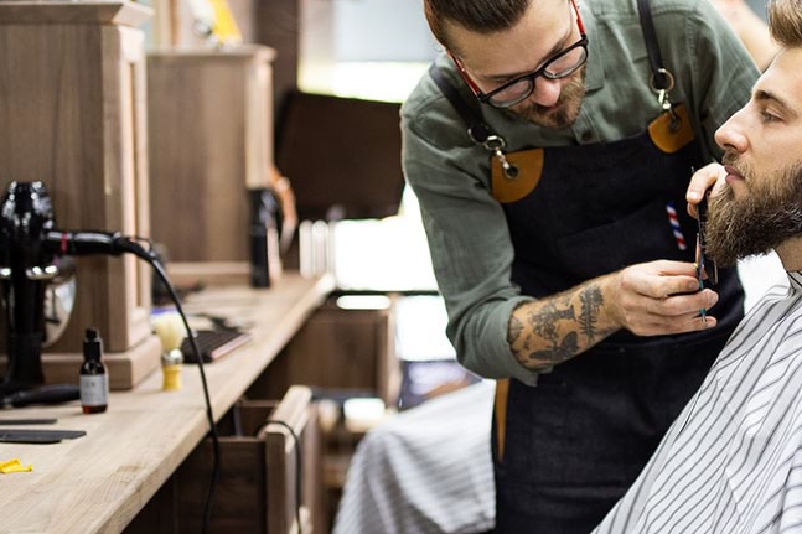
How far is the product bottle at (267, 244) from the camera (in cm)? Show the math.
Edge pixels: (264, 187), (265, 288)
True size ≈ 27.7 cm
Size in the image = √((265 − 264)² + (288 − 187)²) = 101 px
Focal length ≈ 1170 px
Distance from the camera = focal length × true size ÷ size in the image = 1170 × 27.7 ÷ 101 = 320.9 cm
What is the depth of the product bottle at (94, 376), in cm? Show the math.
Edge pixels: (92, 327), (91, 414)
True size ≈ 13.1 cm
Size in the image = √((92 − 91)² + (414 − 327)²) = 87 px
Distance from the camera = focal length × true size ÷ size in the image = 1170 × 13.1 ÷ 87 = 176.2 cm
